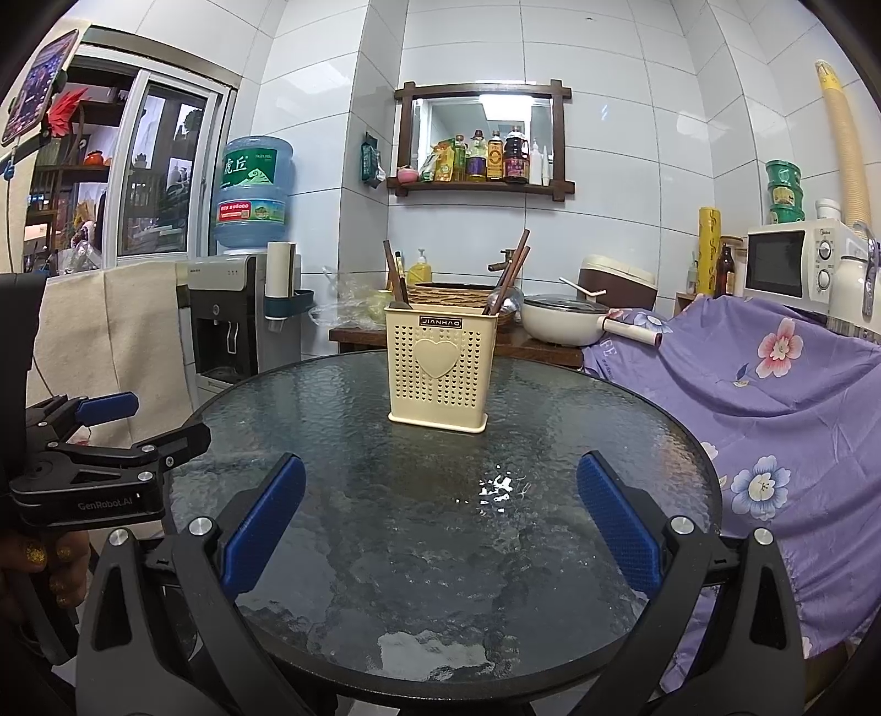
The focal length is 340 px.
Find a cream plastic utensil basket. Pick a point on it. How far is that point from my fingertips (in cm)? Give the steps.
Where the fingertips would meet: at (442, 449), depth ≈ 12.9 cm
Cream plastic utensil basket: at (441, 349), depth ≈ 42.0 cm
Ahead = object depth − fingertip depth = 42.0 − 12.9 = 29.1 cm
Right of the fingertips ≈ 0.1 cm
Down from the fingertips ≈ -4.4 cm
Total distance = √(ahead² + right² + down²) = √(29.1² + 0.1² + (-4.4)²) = 29.4 cm
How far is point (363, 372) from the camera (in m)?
0.674
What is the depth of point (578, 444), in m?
0.415
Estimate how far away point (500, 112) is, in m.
1.186
